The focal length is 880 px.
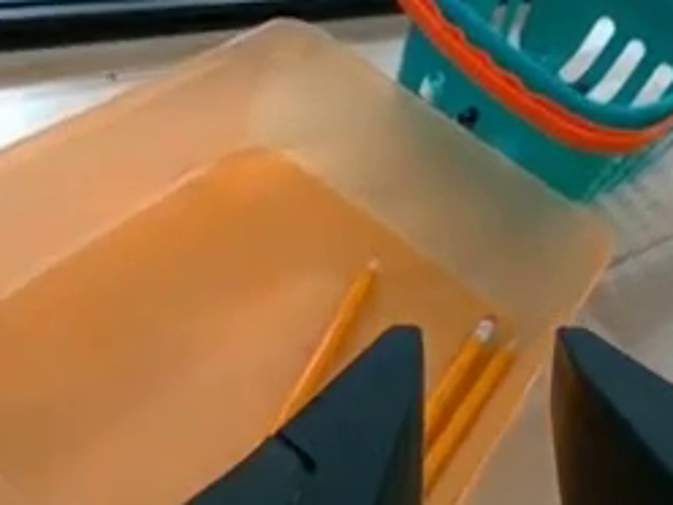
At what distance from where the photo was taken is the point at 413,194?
0.422 m

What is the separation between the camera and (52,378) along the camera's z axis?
1.054ft

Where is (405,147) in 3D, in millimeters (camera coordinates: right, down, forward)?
(33, -49, 413)

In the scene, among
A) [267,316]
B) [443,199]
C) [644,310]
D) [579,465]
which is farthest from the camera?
[644,310]

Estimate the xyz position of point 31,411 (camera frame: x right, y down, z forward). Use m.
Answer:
(-0.102, 0.053, 0.310)

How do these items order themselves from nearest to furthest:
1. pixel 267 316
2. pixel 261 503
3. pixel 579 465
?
1. pixel 261 503
2. pixel 579 465
3. pixel 267 316

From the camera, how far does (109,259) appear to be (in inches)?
14.36

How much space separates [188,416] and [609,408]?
0.866ft

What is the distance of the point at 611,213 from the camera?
514 mm

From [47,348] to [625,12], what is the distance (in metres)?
0.440

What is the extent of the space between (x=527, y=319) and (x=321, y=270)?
9.9 centimetres

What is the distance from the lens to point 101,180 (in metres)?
0.353

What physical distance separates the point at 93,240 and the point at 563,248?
20.1cm

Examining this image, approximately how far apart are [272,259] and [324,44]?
103 mm

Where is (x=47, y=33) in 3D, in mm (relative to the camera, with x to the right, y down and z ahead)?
(-141, -108, 442)

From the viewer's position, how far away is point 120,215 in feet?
1.236

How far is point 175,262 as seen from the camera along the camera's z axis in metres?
0.375

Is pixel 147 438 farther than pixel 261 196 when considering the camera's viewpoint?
No

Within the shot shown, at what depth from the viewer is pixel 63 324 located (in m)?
0.337

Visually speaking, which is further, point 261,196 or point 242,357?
point 261,196

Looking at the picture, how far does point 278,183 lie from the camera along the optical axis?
0.431 meters

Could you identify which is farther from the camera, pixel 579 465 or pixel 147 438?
pixel 147 438

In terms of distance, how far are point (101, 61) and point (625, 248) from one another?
302 mm
